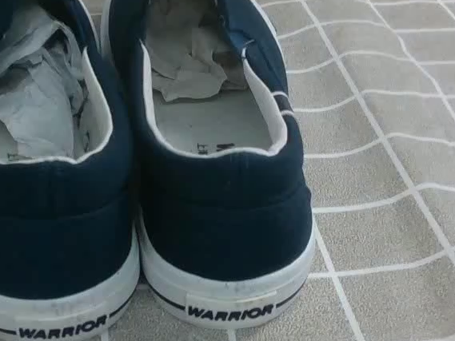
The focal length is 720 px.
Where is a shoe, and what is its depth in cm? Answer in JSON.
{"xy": [189, 45], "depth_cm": 34.8}
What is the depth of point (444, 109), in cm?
38.4
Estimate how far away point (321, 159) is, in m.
0.357
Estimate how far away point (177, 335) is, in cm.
27.9
